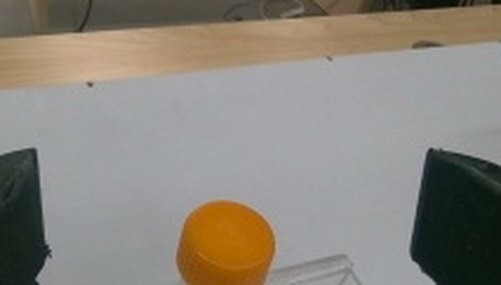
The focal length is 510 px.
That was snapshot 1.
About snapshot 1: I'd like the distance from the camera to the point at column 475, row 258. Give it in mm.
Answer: 91 millimetres
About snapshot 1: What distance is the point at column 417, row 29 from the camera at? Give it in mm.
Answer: 568 millimetres
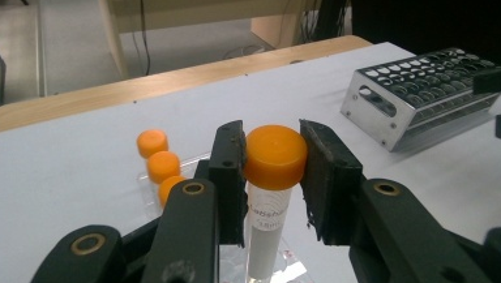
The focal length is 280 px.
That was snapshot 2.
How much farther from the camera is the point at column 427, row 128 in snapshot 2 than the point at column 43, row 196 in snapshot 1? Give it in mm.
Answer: 142 millimetres
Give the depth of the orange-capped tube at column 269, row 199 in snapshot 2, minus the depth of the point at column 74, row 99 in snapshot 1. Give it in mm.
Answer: -225 millimetres
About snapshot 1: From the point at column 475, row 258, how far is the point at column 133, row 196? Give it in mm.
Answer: 209 millimetres
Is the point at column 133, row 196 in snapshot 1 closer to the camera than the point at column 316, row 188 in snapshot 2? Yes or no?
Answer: no
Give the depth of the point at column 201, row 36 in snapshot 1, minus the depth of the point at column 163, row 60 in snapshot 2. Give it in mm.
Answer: -1484 millimetres
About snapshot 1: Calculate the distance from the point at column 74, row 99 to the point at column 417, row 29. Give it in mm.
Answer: 385 millimetres
